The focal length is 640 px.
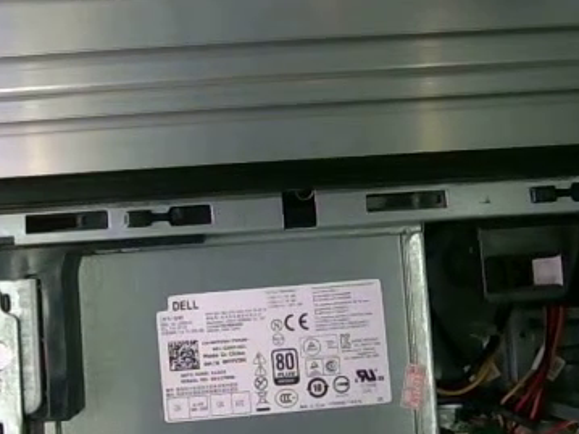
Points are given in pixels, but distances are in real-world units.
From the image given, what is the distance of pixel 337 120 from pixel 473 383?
17.1 centimetres

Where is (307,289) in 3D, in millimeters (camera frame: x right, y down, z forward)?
(6, 25, 219)

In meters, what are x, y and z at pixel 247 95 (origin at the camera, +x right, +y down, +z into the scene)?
(-0.026, -0.072, 0.390)

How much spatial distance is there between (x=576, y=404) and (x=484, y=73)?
0.657 feet

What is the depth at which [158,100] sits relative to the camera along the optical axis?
1.252 ft

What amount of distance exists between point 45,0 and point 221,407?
0.29 metres

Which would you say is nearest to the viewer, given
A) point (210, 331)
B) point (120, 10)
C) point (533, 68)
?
point (210, 331)

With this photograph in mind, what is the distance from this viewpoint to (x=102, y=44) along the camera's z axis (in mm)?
381

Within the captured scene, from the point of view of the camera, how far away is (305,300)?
0.22m

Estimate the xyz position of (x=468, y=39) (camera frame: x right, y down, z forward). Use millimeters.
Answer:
(108, -107, 416)

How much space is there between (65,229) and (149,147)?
18.3 centimetres

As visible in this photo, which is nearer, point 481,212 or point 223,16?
point 481,212

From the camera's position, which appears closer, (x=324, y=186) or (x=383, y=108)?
(x=324, y=186)

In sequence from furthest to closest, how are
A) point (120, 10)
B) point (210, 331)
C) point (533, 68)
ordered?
point (533, 68)
point (120, 10)
point (210, 331)

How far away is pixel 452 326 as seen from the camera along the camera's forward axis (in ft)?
1.24

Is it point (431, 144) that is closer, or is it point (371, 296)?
point (371, 296)

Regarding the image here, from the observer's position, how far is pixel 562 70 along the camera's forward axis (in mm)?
423

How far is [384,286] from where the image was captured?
0.22 meters

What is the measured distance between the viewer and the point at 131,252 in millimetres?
210

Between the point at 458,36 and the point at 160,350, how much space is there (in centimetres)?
29.6

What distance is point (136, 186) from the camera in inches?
8.03

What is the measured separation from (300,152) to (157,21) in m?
0.12

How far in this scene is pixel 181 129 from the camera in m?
0.38
